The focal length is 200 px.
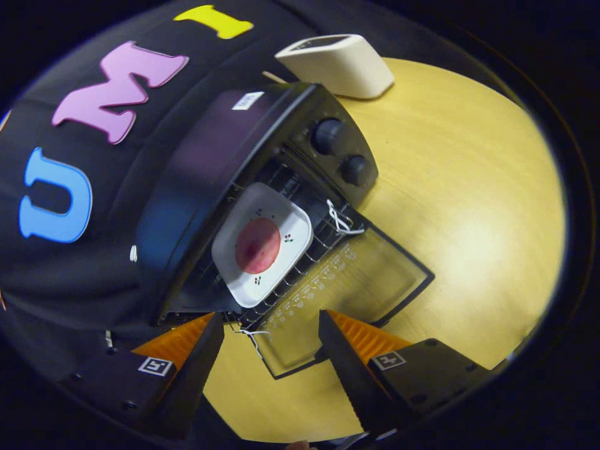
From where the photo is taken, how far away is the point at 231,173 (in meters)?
0.139

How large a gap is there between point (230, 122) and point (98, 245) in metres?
0.668

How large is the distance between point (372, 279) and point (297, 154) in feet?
0.658

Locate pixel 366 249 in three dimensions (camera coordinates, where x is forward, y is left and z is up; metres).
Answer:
(0.268, -0.092, -0.036)

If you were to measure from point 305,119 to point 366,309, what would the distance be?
0.846 feet

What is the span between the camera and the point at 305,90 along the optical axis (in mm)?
124

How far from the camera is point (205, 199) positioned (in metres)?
0.152

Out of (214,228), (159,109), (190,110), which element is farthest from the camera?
(190,110)

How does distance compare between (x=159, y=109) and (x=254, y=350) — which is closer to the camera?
(x=254, y=350)

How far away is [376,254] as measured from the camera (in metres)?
0.258

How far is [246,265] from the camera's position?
0.250m

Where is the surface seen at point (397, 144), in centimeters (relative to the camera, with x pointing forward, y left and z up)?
(27.3, -15.8, 14.5)

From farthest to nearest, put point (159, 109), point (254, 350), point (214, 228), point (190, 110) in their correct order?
point (190, 110)
point (159, 109)
point (254, 350)
point (214, 228)

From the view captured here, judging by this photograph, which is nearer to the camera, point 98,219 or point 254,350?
point 254,350

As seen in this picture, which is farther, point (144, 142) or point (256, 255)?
point (144, 142)

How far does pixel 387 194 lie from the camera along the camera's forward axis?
27.1cm

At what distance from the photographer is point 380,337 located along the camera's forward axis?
0.099 meters

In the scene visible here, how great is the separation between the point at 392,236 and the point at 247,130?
22.3 cm

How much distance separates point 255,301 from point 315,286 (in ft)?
0.337

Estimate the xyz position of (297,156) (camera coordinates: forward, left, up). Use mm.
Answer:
(159, 0, 64)

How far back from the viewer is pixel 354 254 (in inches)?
10.84

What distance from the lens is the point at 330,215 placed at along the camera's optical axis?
0.783 feet

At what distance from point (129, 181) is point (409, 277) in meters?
0.712
